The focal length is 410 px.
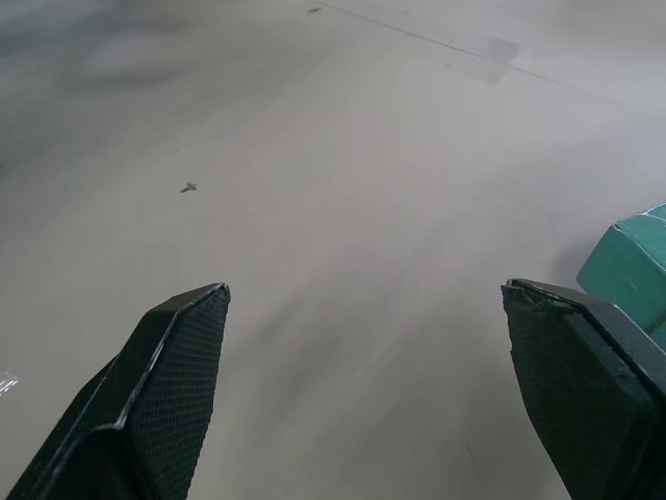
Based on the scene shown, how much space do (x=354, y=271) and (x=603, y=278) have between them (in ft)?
0.298

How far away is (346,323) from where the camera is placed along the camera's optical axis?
159 millimetres

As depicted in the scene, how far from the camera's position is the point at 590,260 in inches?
5.66

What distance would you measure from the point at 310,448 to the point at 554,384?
0.079 metres

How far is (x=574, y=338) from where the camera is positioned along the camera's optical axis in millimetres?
69

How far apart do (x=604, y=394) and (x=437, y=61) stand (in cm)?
25.7

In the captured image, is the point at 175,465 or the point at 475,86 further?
the point at 475,86

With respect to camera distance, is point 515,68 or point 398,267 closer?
point 398,267

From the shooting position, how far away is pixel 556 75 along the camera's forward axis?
9.90 inches

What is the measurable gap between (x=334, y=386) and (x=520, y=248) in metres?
0.095

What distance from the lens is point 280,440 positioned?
129 millimetres

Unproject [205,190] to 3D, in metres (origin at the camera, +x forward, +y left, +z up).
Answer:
(0.212, 0.062, 0.031)

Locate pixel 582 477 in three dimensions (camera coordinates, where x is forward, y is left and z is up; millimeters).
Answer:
(67, -43, -38)

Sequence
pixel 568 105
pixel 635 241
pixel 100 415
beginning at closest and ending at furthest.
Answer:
pixel 100 415, pixel 635 241, pixel 568 105

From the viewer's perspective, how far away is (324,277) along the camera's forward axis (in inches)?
6.84

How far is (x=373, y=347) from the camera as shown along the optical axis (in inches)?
5.94

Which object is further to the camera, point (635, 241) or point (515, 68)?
point (515, 68)

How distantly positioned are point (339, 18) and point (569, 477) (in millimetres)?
330

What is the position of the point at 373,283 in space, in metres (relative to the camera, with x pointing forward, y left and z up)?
(0.169, -0.020, -0.014)

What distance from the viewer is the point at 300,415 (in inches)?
5.35

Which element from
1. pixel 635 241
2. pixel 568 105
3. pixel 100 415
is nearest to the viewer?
pixel 100 415

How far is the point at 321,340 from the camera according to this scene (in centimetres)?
15.5
